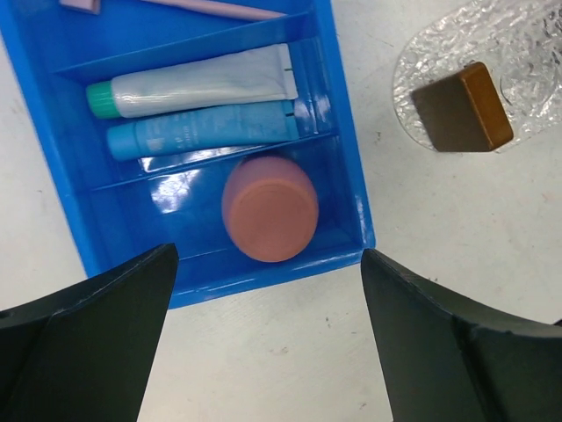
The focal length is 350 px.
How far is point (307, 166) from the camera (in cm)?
30.9
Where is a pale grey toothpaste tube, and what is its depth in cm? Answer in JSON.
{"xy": [201, 82], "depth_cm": 26.6}
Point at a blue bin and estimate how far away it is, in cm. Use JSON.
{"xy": [52, 132], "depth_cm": 21.5}
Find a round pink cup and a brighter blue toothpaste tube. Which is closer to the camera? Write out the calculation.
Round pink cup: pixel (270, 209), depth ≈ 20.6 cm
Brighter blue toothpaste tube: pixel (201, 134), depth ≈ 27.2 cm
Compare the depths: 20.6 < 27.2
Closer to the camera: round pink cup
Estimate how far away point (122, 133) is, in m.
0.266
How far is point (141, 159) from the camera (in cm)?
29.6
